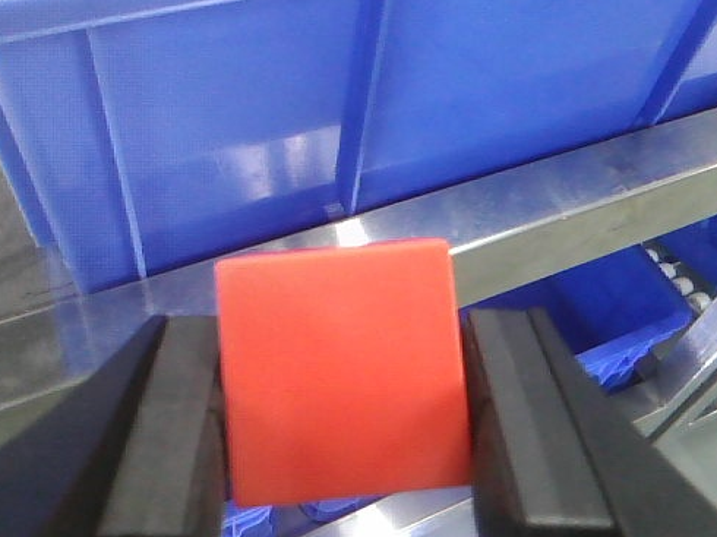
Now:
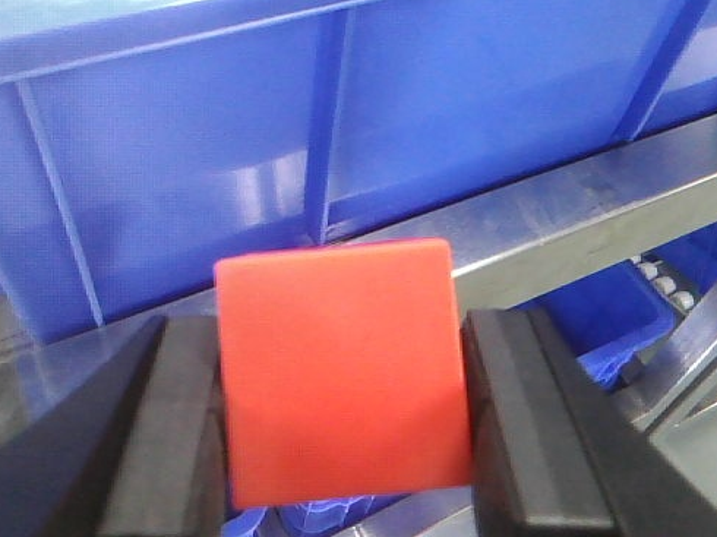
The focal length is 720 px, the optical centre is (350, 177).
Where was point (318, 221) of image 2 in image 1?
[349, 190]
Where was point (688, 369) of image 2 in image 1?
[703, 365]
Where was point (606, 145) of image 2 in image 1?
[629, 128]
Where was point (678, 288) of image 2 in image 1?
[695, 289]
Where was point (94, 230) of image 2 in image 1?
[143, 184]
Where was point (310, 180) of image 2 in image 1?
[343, 151]
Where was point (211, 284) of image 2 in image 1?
[246, 245]
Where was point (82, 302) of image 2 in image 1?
[128, 255]
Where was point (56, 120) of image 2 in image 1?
[116, 74]
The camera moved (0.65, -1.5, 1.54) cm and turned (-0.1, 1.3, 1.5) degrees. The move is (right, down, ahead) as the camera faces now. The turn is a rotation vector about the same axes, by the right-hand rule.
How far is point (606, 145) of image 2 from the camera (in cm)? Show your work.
Match in image 1: (629, 128)
Lens distortion: small
Without the rotation = (629, 128) rotated by (0.1, -1.3, -1.5) degrees = (609, 120)
Disparity in y = 120 - 145 = -25 px
Pixels from centre = 120 - 177 = -57 px
Depth = (focal length × move down - pixels from centre × move ahead) / disparity = (720 × (-1.5) - (-57) × 1.54) / (-25) = (-1080 - (-87.78)) / (-25) = -992.22 / (-25) = 39.7 cm
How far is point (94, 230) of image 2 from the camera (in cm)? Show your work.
Match in image 1: (143, 184)
Lens distortion: small
Without the rotation = (143, 184) rotated by (0.1, -1.3, -1.5) degrees = (125, 188)
Disparity in y = 188 - 230 = -42 px
Pixels from centre = 188 - 177 = 11 px
Depth = (focal length × move down - pixels from centre × move ahead) / disparity = (720 × (-1.5) - 11 × 1.54) / (-42) = (-1080 - 16.94) / (-42) = -1096.94 / (-42) = 26.1 cm
